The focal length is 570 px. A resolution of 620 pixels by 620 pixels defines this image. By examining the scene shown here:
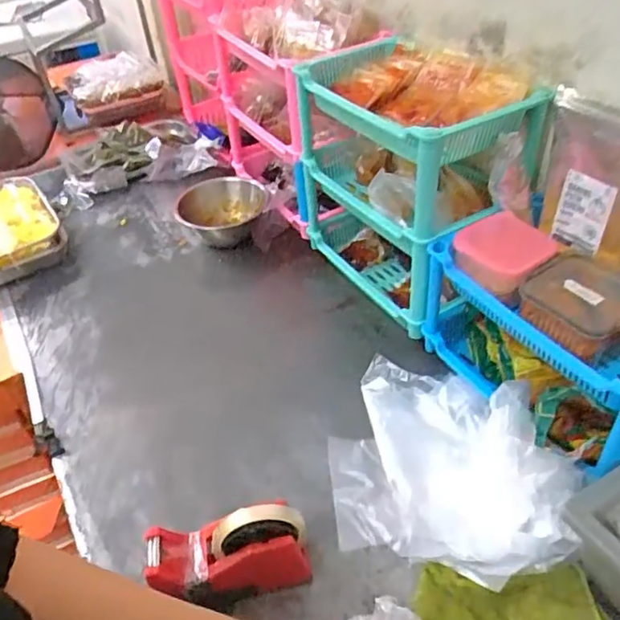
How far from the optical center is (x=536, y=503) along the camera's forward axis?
63.0cm

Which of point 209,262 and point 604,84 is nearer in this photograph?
point 604,84

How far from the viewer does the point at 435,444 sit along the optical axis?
0.720 m

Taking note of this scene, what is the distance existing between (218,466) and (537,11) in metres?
0.675

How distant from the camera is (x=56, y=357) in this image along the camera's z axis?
93.3 cm

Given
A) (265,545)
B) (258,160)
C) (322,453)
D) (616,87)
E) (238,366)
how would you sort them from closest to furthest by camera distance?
(265,545)
(616,87)
(322,453)
(238,366)
(258,160)

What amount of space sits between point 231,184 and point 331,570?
795mm

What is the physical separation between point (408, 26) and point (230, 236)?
480mm

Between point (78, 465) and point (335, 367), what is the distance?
372mm

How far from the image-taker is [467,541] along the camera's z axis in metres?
0.618

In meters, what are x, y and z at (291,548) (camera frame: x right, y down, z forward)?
(-0.018, 0.234, 0.562)

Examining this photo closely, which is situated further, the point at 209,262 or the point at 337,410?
the point at 209,262

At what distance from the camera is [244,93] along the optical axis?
3.875 feet

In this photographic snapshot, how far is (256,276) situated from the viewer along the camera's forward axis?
1.047 meters

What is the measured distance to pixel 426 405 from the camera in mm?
769

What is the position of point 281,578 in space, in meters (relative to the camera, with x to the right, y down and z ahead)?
(-0.029, 0.275, 0.588)

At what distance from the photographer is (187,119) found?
1.567 metres

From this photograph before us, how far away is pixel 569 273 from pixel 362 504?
36.0cm

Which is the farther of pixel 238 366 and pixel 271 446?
pixel 238 366

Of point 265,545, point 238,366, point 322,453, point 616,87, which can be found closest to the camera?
point 265,545

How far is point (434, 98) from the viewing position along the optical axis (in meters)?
0.769

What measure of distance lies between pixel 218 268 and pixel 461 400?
1.743 ft

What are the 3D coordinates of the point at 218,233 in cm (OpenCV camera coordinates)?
(-17.6, -14.7, 110.0)
